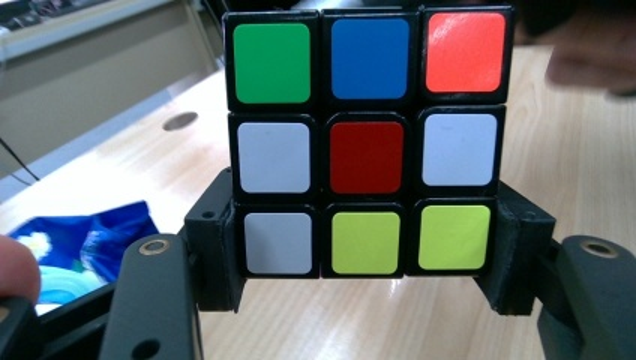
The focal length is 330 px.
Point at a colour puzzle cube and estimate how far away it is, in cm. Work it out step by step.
Position in the image: (368, 87)
Edge pixels: (231, 146), (501, 139)
Size in pixels = √((501 − 231)² + (146 − 139)²) = 270 px
True size ≈ 6.3 cm
Depth = focal length × true size ÷ size in pixels = 330 × 6.3 ÷ 270 = 7.7 cm
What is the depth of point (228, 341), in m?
0.18
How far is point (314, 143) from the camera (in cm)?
7.6
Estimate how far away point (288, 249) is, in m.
0.08
